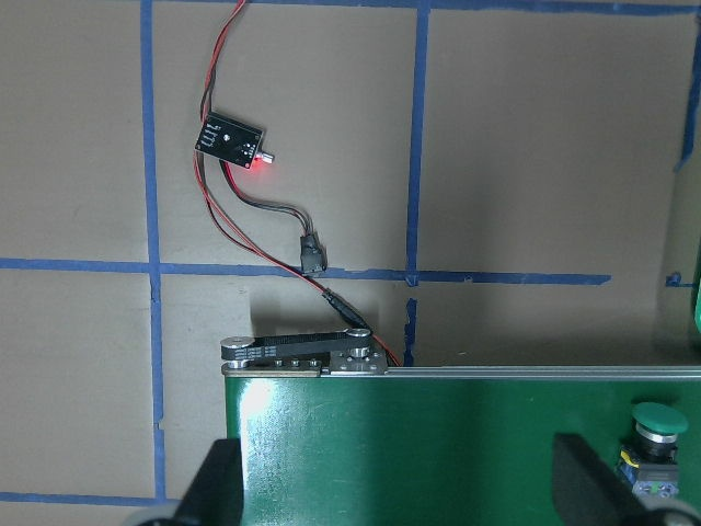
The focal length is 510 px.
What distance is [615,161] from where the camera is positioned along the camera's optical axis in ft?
1.51

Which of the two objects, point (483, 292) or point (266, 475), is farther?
point (483, 292)

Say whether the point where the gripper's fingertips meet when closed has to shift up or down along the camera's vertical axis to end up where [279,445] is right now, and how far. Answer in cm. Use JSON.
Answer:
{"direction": "down", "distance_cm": 9.3}

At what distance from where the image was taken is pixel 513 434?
1.384 feet

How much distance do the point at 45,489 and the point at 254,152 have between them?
401 millimetres

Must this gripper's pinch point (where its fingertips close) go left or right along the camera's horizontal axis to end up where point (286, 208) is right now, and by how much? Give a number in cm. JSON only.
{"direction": "left", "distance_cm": 7.4}

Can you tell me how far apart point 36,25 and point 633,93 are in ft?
1.75

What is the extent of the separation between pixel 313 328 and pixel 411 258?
0.374 feet

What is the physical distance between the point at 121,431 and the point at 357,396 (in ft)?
0.83

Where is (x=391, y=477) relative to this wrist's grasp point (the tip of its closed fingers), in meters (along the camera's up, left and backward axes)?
(-0.121, -0.020, -0.267)

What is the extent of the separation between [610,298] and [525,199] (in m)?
0.12

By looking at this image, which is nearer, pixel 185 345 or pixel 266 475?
pixel 266 475

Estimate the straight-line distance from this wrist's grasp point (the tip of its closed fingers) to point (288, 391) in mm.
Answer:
271

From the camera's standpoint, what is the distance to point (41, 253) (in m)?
0.48

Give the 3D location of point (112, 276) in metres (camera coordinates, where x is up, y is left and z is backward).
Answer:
(-0.011, 0.227, -0.479)

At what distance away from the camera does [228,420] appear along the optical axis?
1.393 ft

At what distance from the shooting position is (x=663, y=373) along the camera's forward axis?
0.42m

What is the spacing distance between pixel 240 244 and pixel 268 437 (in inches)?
6.84

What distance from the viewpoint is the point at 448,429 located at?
16.59 inches

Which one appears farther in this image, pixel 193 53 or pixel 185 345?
pixel 185 345

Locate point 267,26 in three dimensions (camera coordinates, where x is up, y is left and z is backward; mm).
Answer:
(209, 75, -445)

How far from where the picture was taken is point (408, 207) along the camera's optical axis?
0.47m

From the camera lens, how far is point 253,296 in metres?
0.48

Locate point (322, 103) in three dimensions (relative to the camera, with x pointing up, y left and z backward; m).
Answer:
(0.145, 0.028, -0.455)

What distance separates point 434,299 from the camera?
0.48 metres
